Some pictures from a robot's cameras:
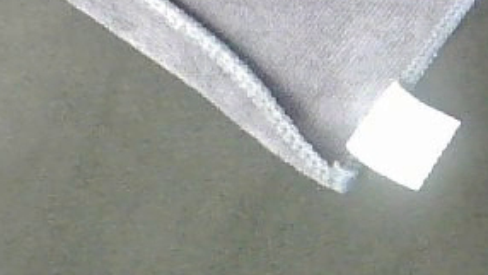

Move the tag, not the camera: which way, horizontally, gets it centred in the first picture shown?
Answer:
Left.
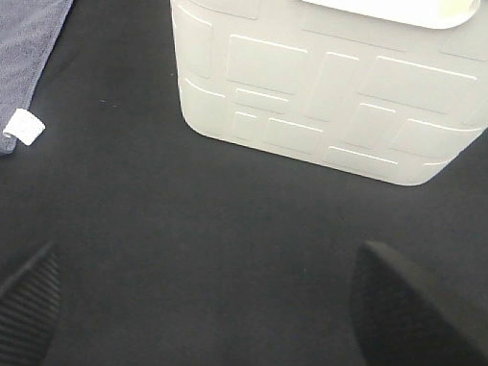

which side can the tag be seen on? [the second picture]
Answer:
Left.
